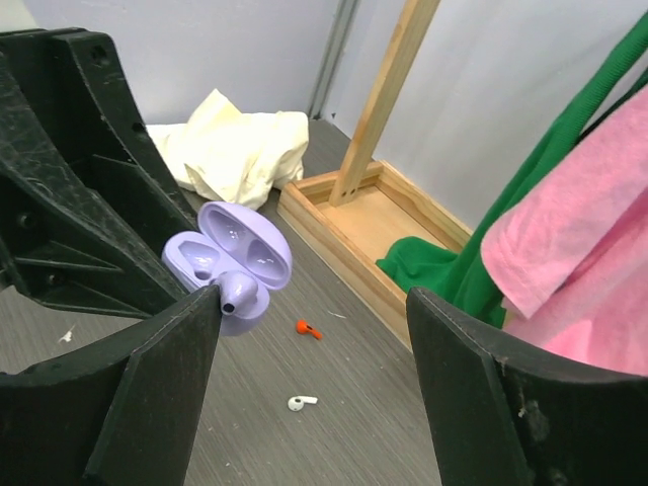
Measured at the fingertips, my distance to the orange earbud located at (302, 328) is 31.9 cm.
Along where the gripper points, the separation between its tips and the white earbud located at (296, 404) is 5.1 cm.
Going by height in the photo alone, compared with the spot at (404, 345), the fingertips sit higher.
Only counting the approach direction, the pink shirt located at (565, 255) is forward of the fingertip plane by 7.6 cm.
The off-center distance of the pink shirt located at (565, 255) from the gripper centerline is 16.1 cm to the right.
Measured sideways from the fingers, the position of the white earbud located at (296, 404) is 2.0 cm to the left.
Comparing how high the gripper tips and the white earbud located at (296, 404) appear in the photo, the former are higher.
